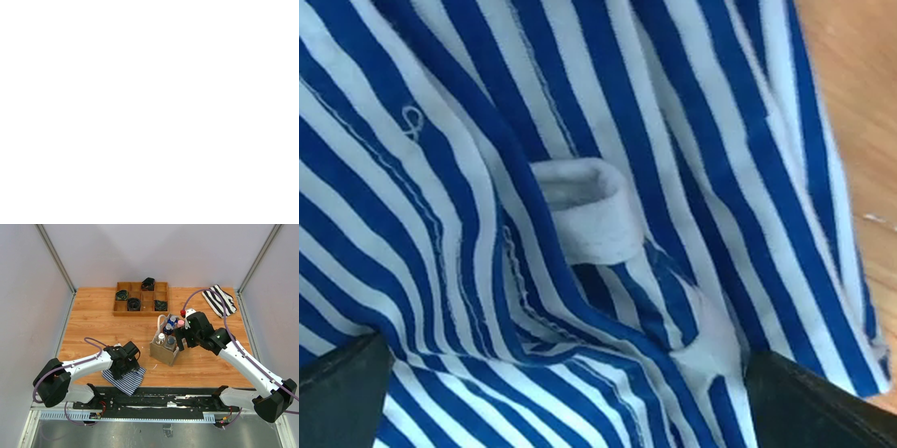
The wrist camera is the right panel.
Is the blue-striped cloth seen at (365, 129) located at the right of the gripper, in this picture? Nope.
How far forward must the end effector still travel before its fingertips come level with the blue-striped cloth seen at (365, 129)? 0.010 m.
